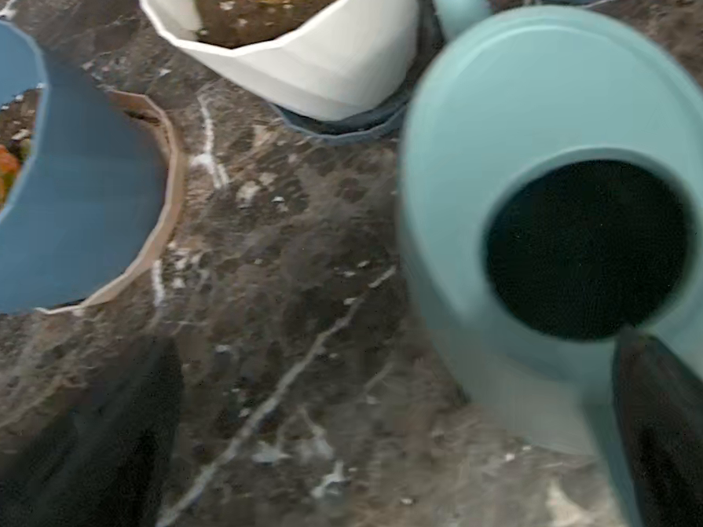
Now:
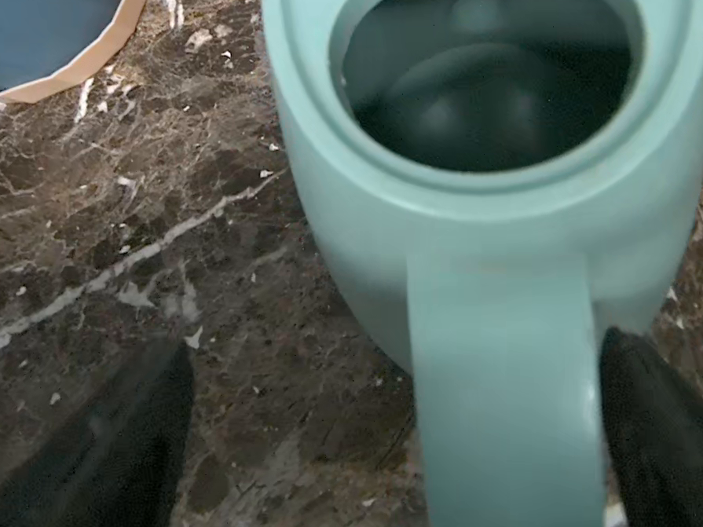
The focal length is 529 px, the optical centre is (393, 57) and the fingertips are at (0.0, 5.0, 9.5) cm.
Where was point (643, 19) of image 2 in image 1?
[688, 192]
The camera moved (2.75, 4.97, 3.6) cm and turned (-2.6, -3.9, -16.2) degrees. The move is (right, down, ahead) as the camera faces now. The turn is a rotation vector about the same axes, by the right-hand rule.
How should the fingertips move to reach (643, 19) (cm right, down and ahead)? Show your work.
In image 1: (688, 192)
Lens distortion: small
Corrected for the turn = (688, 192) rotated by (2.6, 3.9, 16.2) degrees = (684, 255)
Shift in y = 255 − 19 = 236 px
Pixels from centre = 255 − 57 = 198 px
Depth = (focal length × move down − pixels from centre × move ahead) / shift = (529 × 4.97 − 198 × 3.6) / 236 = (2629.13 − 712.8) / 236 = 1916.33 / 236 = 8.1 cm
Right of the camera = (x − centre x) × depth / focal length = (643 − 393) × 8.1 / 529 = 3.8 cm
Down from the camera = (y − centre y) × depth / focal length = (19 − 57) × 8.1 / 529 = -0.6 cm
Offset = (right, down, depth) − fingertips = (3.8, -0.6, 8.1) − (0.0, 5.0, 9.5) = (3.8, -5.6, -1.4) cm
Is that point where the fingertips would close? no
